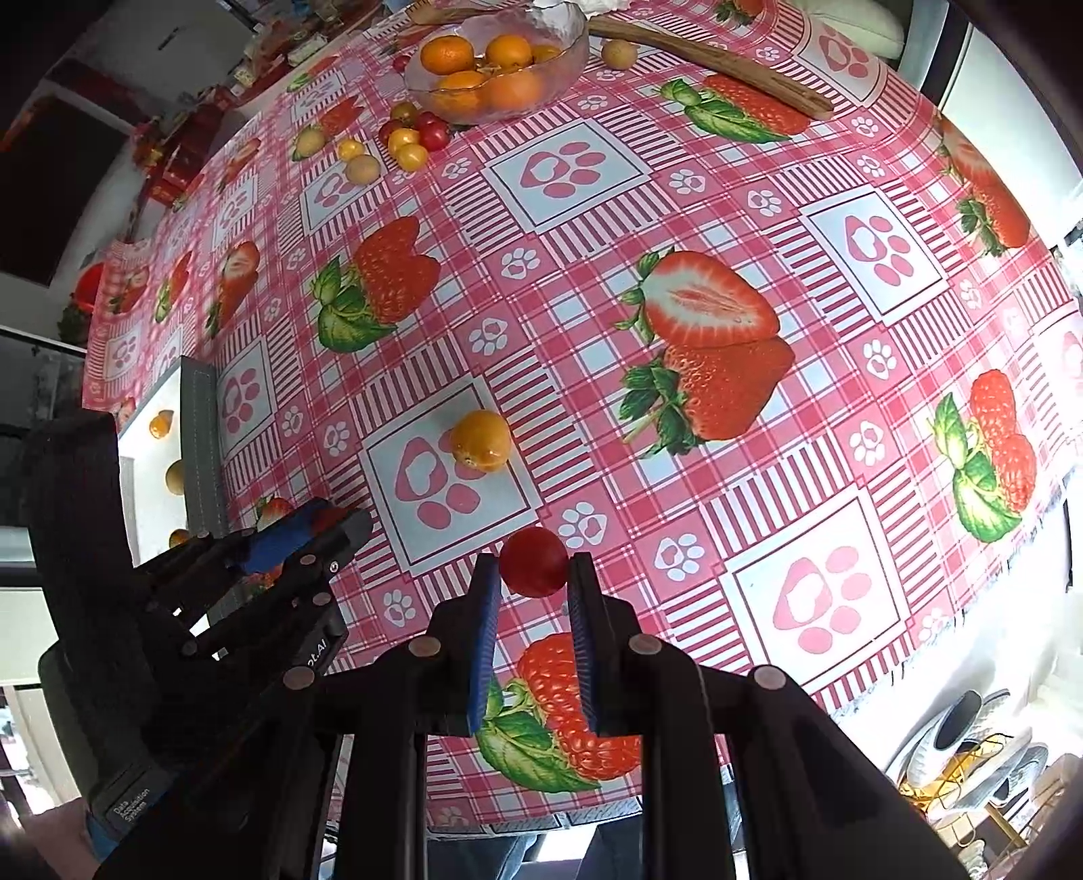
[request] What's the depth to the yellow fruit at pixel column 482, row 435?
[reply] ~161 mm.
[request] 50 mm: is the red cherry tomato at pixel column 532, row 557 wider than that? (yes/no)
[reply] No.
[request] How far apart are the red cherry tomato at pixel column 532, row 557 and the yellow fruit at pixel column 482, row 435 in real space, point to point?
[reply] ~61 mm.
[request] Does the yellow fruit at pixel column 482, row 435 fit in 12 mm of space side to side? (yes/no)
[reply] No.
[request] What distance is the red cherry tomato at pixel column 532, row 557 from the camera at?
[reply] ~117 mm.
